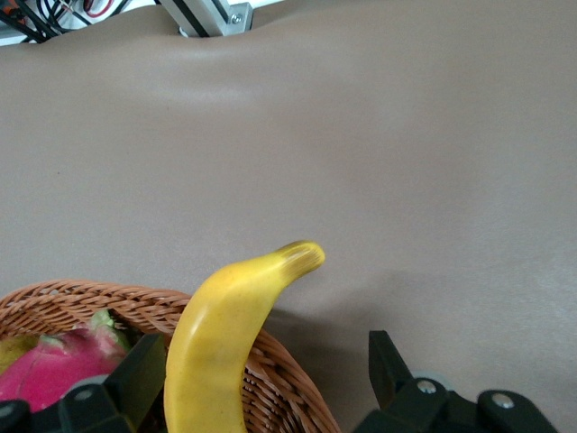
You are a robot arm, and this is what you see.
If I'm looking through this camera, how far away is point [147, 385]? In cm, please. 13.1 cm or so.
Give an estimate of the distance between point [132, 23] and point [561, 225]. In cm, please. I'd say 44.3 cm.
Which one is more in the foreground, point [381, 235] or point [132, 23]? That would be point [381, 235].
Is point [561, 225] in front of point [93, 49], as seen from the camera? Yes.
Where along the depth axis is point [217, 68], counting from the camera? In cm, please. About 33.2 cm from the camera.
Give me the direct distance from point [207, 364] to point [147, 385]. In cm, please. My estimate is 3.1 cm.
